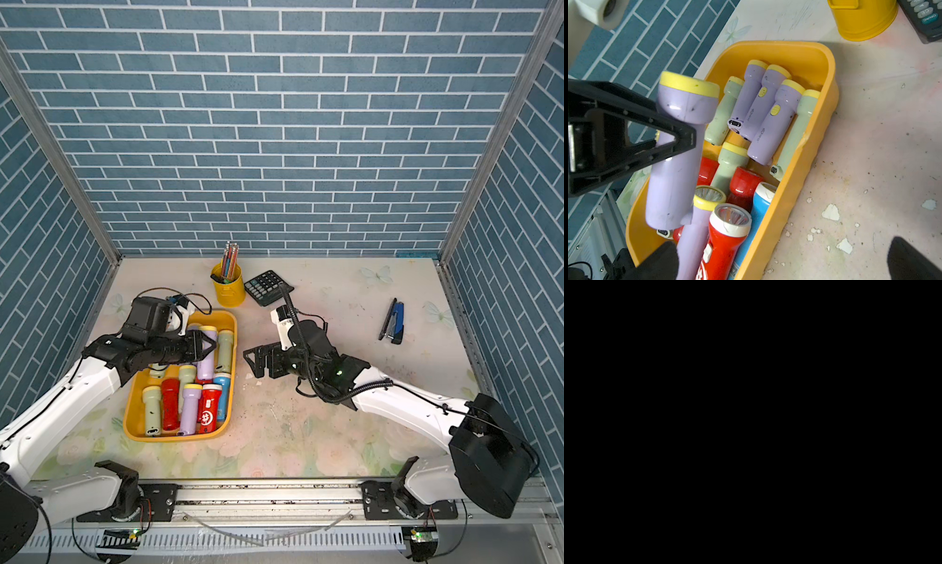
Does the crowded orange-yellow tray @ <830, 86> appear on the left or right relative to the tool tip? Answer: right
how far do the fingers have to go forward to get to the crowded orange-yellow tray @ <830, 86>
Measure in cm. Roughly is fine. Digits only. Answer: 18
